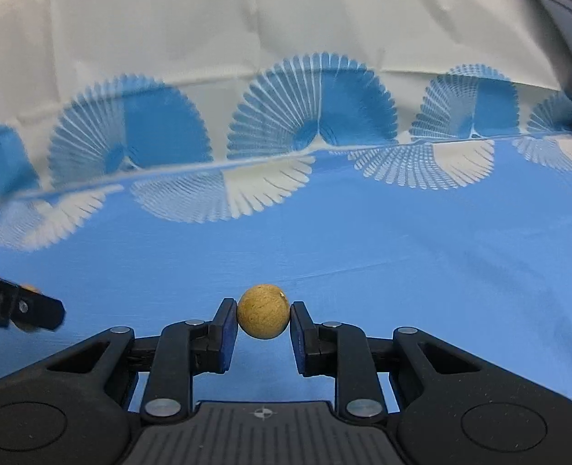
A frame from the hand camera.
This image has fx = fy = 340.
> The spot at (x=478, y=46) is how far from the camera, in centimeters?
Depth: 47.3 cm.
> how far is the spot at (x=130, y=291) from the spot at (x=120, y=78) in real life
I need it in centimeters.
Estimated: 32.4 cm.
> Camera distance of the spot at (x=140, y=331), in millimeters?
It's about 274 mm away.
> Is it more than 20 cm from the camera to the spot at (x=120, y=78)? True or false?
True
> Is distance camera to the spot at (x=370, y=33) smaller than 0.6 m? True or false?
True
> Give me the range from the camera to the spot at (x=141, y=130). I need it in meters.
The spot at (x=141, y=130) sits about 0.468 m away.
